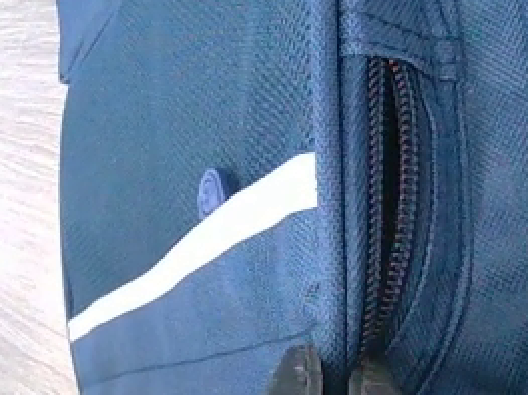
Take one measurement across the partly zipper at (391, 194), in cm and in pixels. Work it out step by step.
Actual span ≈ 5.1 cm
Endpoints: (387, 344), (395, 62)
Span in pixels = √((395 - 387)² + (344 - 62)²) = 282 px
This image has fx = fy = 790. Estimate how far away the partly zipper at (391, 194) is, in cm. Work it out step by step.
Distance = focal length · actual span / span in pixels = 790 · 5.1 / 282 = 14.3 cm
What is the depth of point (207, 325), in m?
0.197
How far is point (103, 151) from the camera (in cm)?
26.8
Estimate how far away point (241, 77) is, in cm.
17.7
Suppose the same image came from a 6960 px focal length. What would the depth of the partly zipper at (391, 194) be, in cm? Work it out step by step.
Distance = focal length · actual span / span in pixels = 6960 · 5.1 / 282 = 125.9 cm
